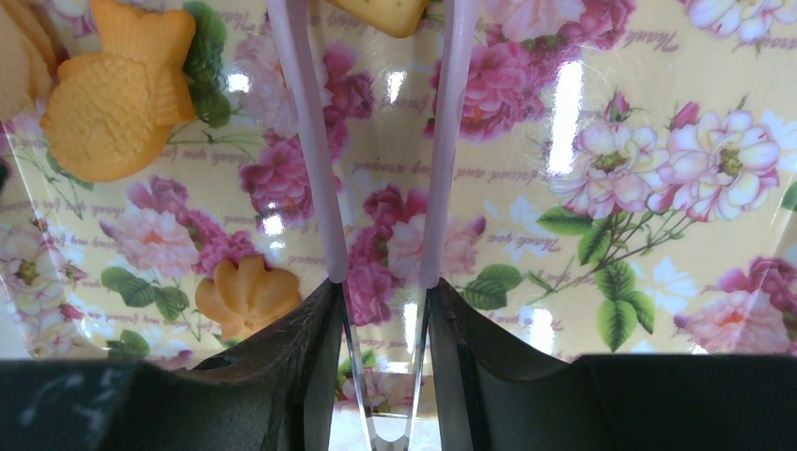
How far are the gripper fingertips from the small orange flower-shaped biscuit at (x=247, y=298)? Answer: 5.2 centimetres.
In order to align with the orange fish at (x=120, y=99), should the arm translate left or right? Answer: Left.
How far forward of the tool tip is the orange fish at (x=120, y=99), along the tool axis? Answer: 2.4 centimetres.
